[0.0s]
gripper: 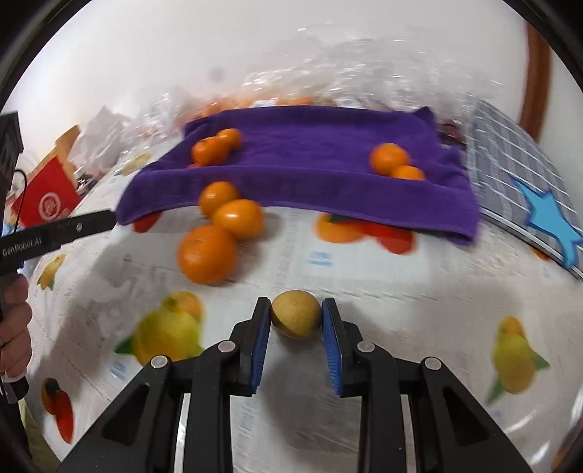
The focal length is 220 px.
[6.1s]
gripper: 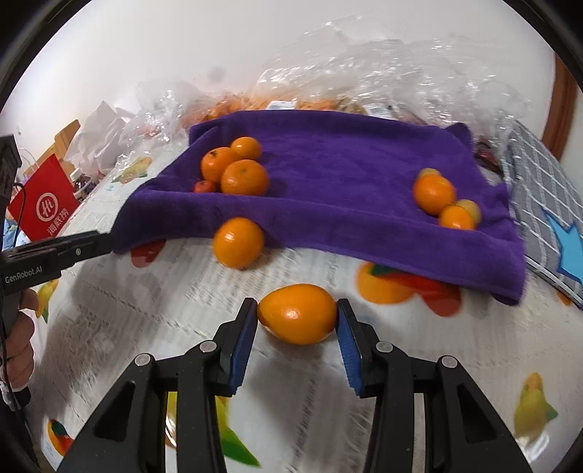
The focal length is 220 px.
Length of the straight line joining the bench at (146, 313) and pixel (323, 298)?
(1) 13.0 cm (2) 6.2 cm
1
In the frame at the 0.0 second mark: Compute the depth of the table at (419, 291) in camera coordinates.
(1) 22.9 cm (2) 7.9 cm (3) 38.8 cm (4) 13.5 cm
4
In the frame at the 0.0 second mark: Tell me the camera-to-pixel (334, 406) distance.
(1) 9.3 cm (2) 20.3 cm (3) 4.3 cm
1
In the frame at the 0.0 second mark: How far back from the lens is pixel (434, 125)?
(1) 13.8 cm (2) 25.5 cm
2
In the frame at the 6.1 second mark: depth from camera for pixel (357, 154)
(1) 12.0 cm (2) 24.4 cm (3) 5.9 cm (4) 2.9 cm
2
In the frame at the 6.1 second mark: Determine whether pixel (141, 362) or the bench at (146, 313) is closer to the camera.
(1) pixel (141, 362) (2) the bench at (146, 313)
1
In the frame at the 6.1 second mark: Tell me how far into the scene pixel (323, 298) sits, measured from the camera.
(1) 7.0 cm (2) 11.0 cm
2
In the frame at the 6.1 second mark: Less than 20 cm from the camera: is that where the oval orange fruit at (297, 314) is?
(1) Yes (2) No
1
